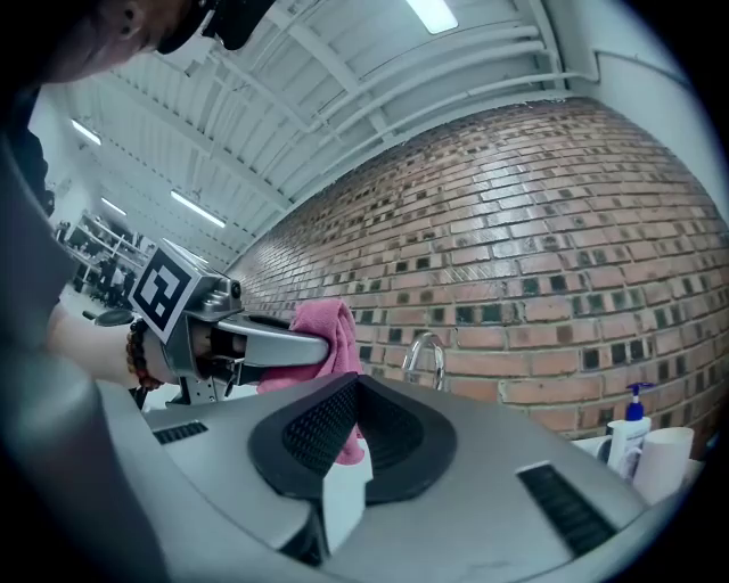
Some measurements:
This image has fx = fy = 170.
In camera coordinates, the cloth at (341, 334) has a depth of 16.7 centimetres.
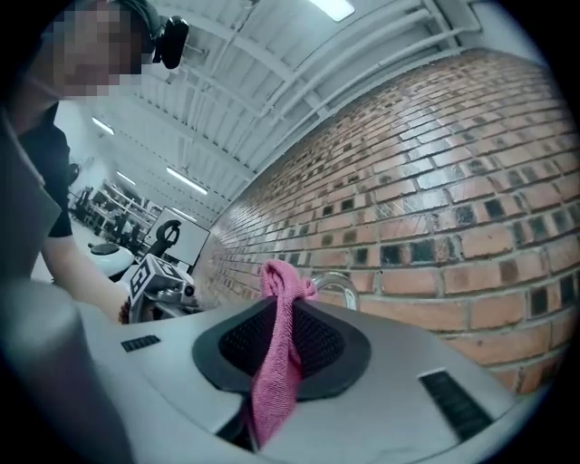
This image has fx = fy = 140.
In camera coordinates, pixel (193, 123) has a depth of 172.2 centimetres.
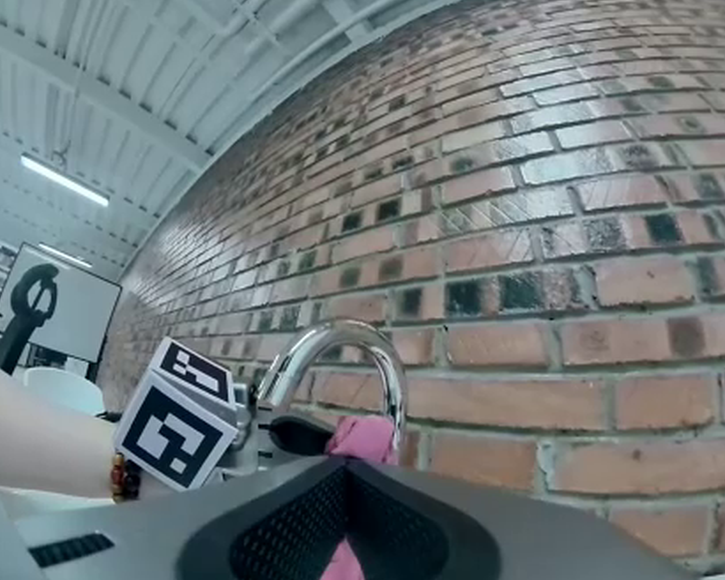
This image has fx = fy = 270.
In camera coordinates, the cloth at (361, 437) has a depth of 19.3 centimetres.
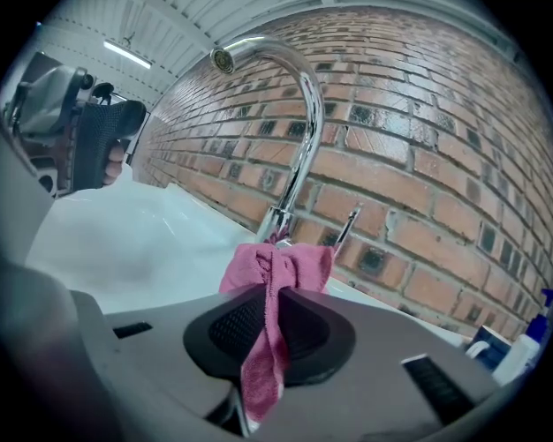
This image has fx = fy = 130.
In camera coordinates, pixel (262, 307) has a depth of 9.8 centimetres.
